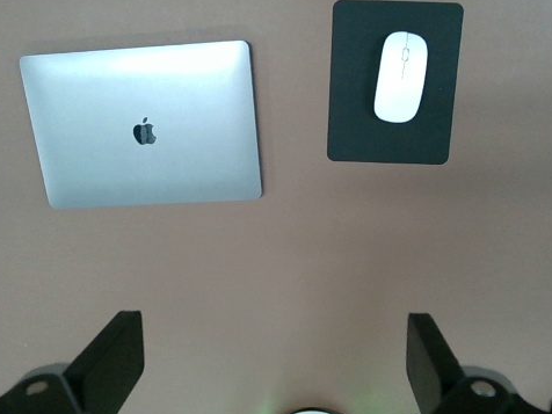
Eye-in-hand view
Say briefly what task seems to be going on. Possibly handling or arranging desk items; nothing is gripped yet
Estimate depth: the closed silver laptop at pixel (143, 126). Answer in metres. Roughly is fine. 0.60 m
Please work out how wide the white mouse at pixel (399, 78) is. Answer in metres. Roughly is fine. 0.06 m
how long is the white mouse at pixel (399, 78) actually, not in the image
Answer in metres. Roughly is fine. 0.11 m
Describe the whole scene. A closed silver laptop with a dark apple logo lies at the upper left of a plain beige-brown surface, and a white computer mouse rests on a dark mouse pad at the upper right. Two black gripper fingers reach in from the bottom corners, and part of a round, pale object with a dark rim shows at the bottom edge between them.
